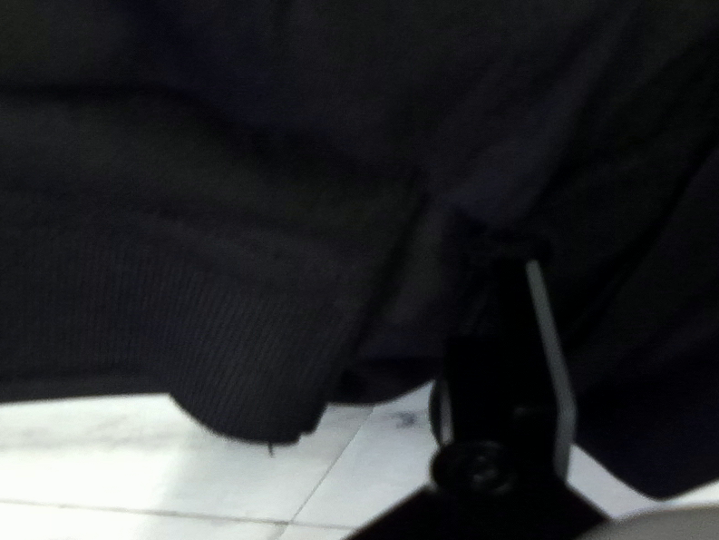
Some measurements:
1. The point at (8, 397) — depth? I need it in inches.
About 6.8 inches.
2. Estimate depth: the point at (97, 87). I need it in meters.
Around 0.126 meters.
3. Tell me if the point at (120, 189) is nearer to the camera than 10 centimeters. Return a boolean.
False
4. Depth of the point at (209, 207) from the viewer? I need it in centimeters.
13.9 centimeters from the camera.
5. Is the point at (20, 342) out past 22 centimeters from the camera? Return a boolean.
False
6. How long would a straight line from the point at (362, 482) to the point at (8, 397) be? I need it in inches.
3.6 inches or so.
